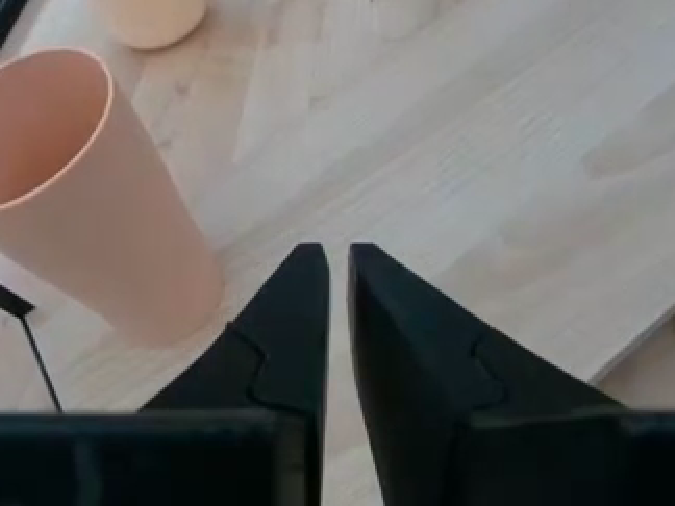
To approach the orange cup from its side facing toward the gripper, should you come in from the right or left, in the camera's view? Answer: right
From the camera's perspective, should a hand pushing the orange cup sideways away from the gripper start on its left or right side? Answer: right
